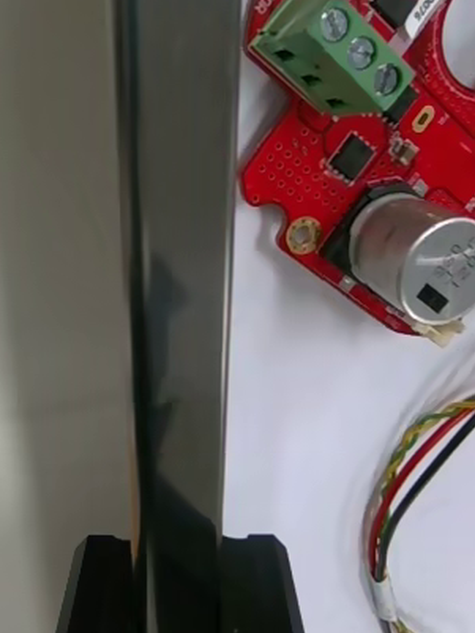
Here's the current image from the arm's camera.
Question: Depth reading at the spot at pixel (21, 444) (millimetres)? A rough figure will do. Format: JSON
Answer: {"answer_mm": 117}

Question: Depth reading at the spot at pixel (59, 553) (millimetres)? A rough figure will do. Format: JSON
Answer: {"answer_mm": 135}

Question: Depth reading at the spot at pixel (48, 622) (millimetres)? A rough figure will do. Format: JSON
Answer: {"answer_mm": 145}

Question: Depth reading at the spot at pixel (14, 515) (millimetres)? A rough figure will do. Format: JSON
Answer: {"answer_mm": 125}

